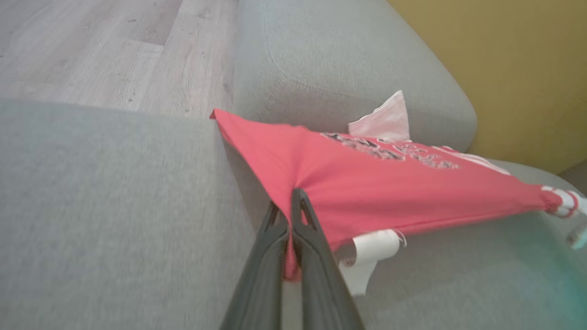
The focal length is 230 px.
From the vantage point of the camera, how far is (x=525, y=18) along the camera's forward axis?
555 mm

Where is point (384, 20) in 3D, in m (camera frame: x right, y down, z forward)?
(0.278, -0.444, 0.730)

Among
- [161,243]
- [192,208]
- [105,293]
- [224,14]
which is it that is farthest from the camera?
[224,14]

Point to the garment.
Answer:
[389, 184]

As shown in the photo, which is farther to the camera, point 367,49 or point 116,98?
point 116,98

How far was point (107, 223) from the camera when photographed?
14.8 centimetres

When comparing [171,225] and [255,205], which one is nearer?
[171,225]

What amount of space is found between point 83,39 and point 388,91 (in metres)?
1.03

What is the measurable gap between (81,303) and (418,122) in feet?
1.82

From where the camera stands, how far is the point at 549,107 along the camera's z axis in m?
0.50

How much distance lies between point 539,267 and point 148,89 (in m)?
0.96

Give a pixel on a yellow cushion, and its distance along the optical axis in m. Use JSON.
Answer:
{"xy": [509, 64], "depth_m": 0.576}

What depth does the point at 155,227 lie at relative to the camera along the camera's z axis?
0.506ft

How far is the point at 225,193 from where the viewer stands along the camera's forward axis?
18.8 centimetres

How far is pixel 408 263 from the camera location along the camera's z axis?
19.2 cm

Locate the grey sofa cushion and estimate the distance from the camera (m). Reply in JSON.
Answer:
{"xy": [102, 208], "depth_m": 0.153}

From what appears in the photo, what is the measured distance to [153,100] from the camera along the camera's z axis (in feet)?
2.39

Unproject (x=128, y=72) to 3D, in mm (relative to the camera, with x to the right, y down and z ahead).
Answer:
(-546, -306, 763)

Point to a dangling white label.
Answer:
(371, 251)

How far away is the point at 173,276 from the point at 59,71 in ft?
2.98

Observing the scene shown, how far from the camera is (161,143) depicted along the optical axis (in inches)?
8.14
